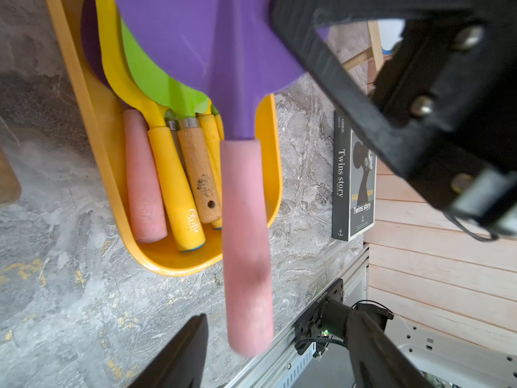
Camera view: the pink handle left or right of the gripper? left
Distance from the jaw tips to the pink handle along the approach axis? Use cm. 0.8 cm
